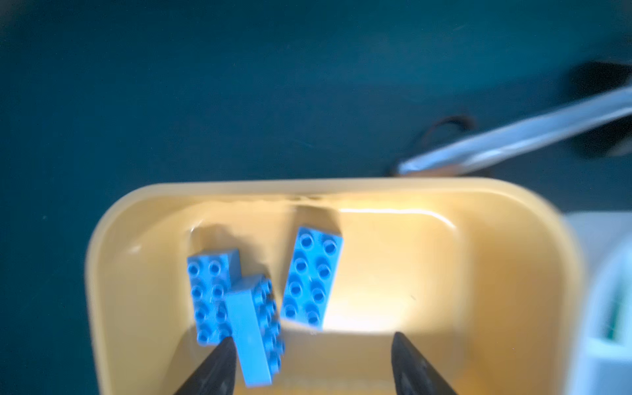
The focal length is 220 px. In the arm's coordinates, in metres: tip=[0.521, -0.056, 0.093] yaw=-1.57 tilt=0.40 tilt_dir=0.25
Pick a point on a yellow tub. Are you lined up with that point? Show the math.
Yellow tub: at (459, 269)
Where the gripper would land: (317, 286)
Offset right in the picture ≈ 0.103 m
Offset up in the picture ≈ 0.008 m
Picture right, in the arm's axes = (cos(yaw), sin(yaw)) = (cos(-1.57), sin(-1.57)) = (0.001, -1.000)
Picture up, in the arm's axes = (-sin(yaw), cos(yaw)) = (1.000, 0.001)
Move = offset right × picture right + offset up × picture up = 0.103 × (0.001, -1.000) + 0.008 × (1.000, 0.001) = (0.008, -0.103) m
Target = tip + move = (0.521, -0.056) + (0.008, -0.103) = (0.529, -0.159) m
Distance to move = √(0.008² + (-0.103)²) = 0.103 m
Lined up (within 0.02 m)? 0.103 ≥ 0.02, so no
